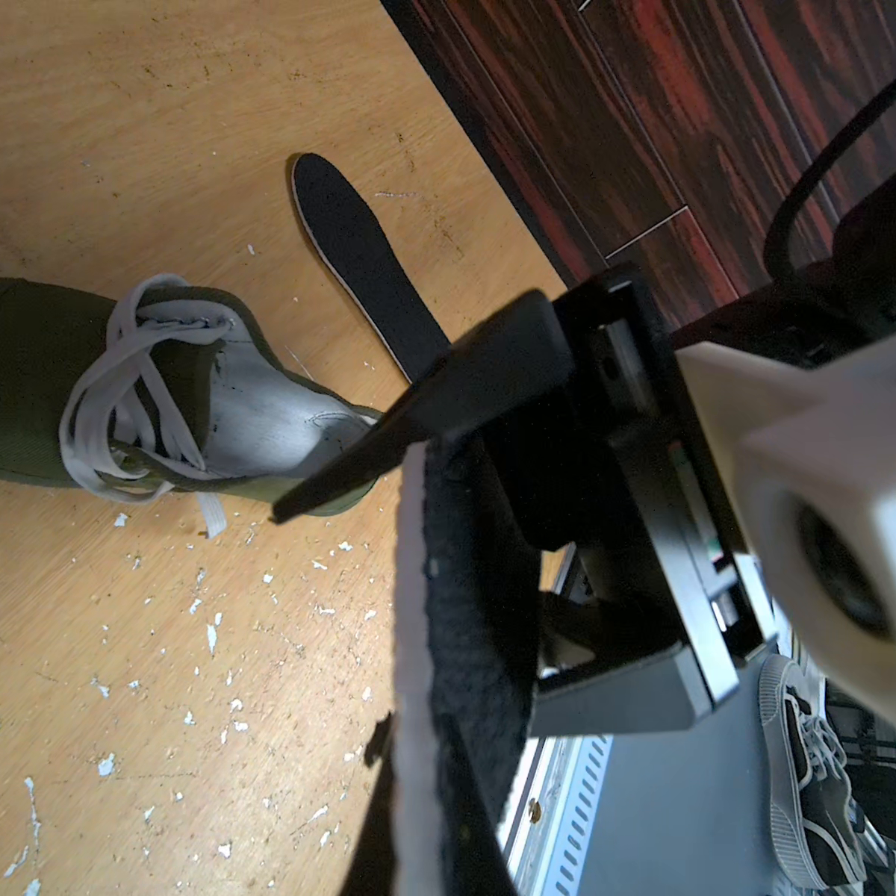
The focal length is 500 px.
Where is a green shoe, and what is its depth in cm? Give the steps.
Location: (42, 384)
Endpoints: (80, 485), (133, 289)
Apparent span = √((133 − 80)² + (485 − 289)²) = 203 px
Actual span ≈ 8.9 cm
Distance from the camera = focal length × actual span / apparent span = 500 × 8.9 / 203 = 21.9 cm
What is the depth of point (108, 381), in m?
0.223
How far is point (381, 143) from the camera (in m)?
0.516
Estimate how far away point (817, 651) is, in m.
0.078
